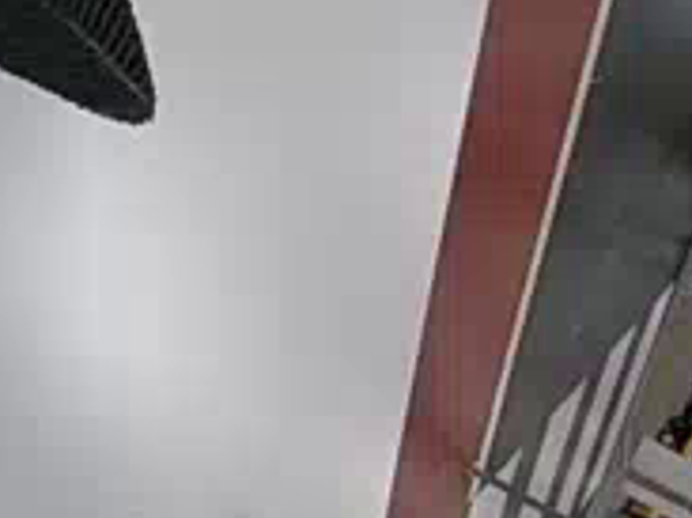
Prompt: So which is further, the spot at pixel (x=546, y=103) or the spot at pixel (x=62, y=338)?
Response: the spot at pixel (x=546, y=103)

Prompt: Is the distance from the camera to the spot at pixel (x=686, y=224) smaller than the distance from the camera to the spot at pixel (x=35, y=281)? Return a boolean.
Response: false

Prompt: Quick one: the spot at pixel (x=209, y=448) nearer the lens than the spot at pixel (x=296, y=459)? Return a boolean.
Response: true

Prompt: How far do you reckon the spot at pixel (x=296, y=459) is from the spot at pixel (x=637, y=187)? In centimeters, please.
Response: 401.8 centimeters

